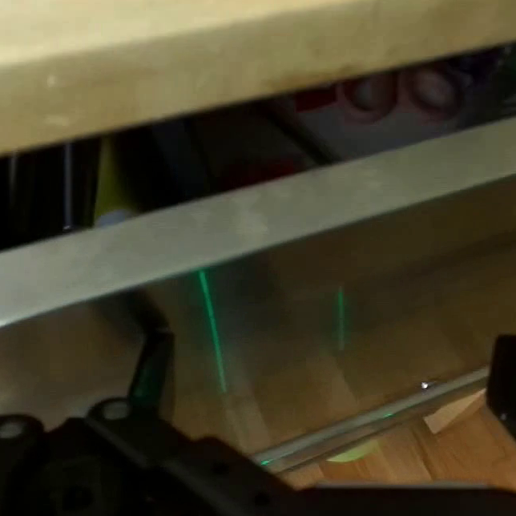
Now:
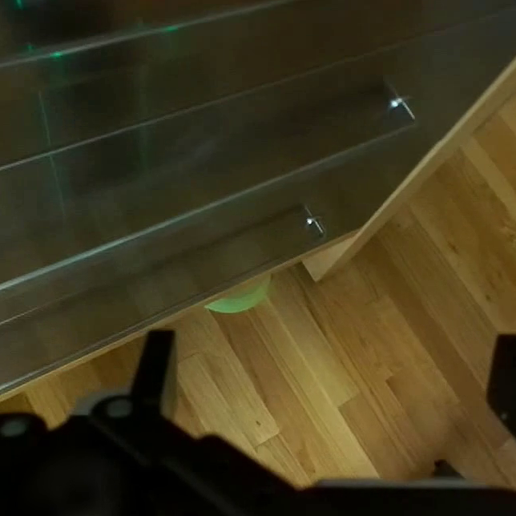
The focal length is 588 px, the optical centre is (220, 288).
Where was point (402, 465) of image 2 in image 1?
out of view
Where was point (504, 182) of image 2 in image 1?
out of view
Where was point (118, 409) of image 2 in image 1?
on the gripper
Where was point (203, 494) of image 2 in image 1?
on the gripper
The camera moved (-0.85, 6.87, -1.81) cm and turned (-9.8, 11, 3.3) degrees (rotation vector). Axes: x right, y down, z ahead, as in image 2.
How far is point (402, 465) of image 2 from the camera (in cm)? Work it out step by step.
Match in image 1: out of view, so can't triangulate
Depth ≈ 106.7 cm
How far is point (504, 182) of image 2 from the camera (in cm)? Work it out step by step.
Match in image 1: out of view, so can't triangulate
Depth ≈ 139.6 cm
